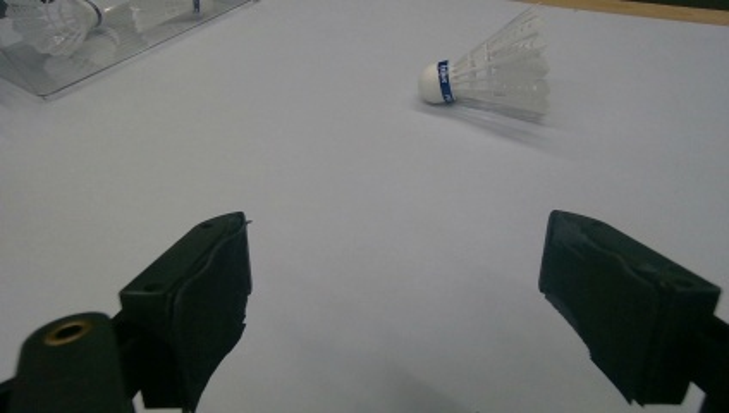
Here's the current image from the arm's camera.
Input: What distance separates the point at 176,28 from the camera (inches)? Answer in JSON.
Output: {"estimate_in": 14.9}
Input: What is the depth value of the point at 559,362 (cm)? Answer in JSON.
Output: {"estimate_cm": 13.4}
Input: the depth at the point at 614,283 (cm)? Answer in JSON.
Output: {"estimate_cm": 7.1}
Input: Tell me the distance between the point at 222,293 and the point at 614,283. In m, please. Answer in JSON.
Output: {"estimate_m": 0.078}
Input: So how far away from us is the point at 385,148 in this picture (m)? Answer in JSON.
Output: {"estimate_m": 0.223}
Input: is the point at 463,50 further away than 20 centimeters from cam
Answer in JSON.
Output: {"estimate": true}
